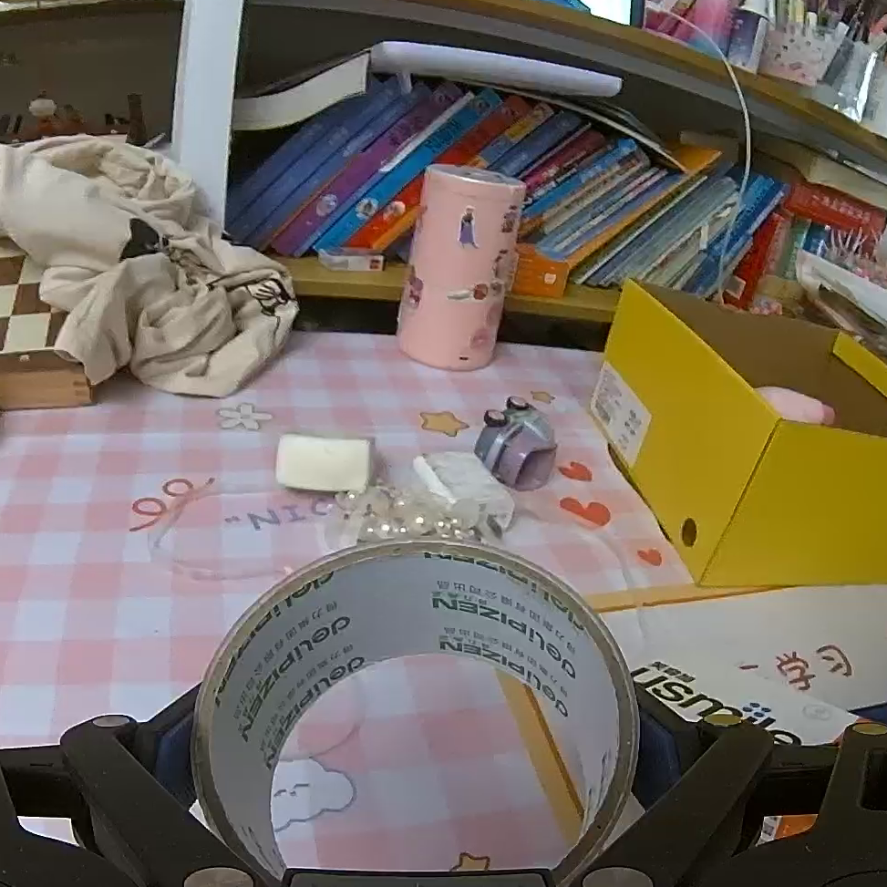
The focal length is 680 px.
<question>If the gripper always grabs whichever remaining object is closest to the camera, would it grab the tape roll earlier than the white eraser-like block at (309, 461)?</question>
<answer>Yes</answer>
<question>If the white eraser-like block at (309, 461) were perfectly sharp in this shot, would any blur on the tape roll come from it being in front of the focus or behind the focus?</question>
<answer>In front of the focus</answer>
